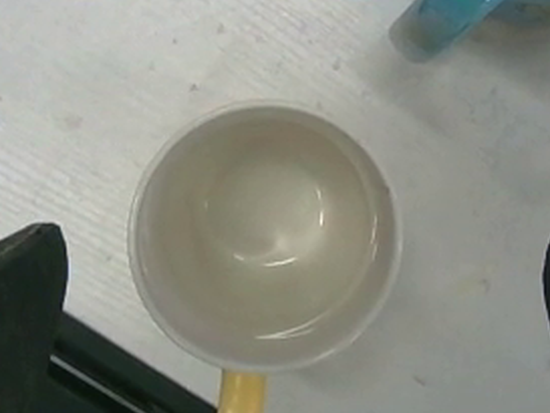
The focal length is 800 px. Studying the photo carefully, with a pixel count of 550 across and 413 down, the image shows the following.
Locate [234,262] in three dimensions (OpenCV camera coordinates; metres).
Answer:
(-0.016, 0.023, 0.335)

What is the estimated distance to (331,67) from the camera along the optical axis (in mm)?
328

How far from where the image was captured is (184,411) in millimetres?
344

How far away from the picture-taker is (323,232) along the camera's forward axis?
33.4 centimetres

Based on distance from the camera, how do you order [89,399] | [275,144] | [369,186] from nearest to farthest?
[369,186], [275,144], [89,399]

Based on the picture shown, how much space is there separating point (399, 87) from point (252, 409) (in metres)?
0.151

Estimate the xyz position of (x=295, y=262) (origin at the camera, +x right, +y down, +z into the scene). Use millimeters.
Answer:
(9, 23, 335)

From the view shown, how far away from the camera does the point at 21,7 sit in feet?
1.064

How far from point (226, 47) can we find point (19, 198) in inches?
4.15

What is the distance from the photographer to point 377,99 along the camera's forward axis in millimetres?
330

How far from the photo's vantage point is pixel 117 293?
33.7 cm

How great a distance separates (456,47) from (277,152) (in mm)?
88

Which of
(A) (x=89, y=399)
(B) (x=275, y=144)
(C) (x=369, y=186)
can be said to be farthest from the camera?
(A) (x=89, y=399)

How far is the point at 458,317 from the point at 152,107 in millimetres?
157

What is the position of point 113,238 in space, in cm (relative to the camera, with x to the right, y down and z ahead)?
(-6.6, 1.3, 33.5)

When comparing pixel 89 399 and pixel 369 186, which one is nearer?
pixel 369 186

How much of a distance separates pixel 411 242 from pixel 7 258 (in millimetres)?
234

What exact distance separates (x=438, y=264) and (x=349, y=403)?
70mm

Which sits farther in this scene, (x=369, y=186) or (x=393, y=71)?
(x=393, y=71)

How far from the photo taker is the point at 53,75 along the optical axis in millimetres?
327

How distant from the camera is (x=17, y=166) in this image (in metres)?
0.331

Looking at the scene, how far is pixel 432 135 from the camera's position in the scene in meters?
0.332
